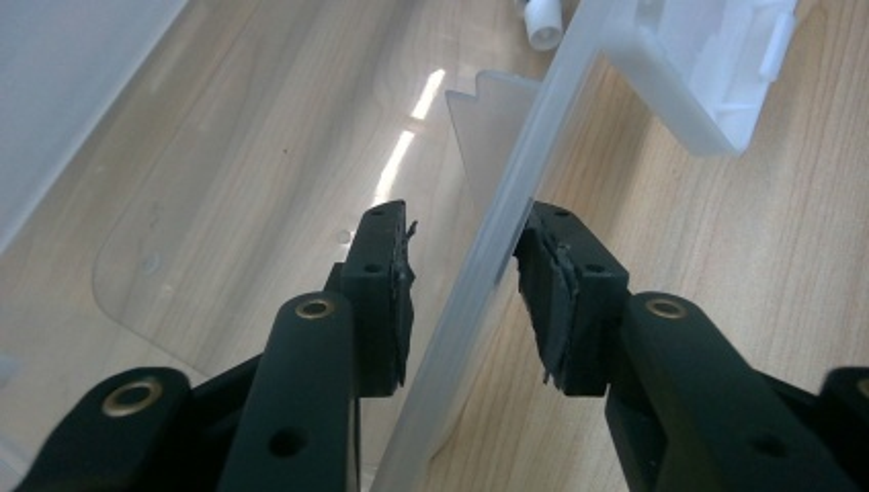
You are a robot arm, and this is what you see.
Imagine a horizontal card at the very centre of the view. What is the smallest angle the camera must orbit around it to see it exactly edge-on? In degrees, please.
approx. 70 deg
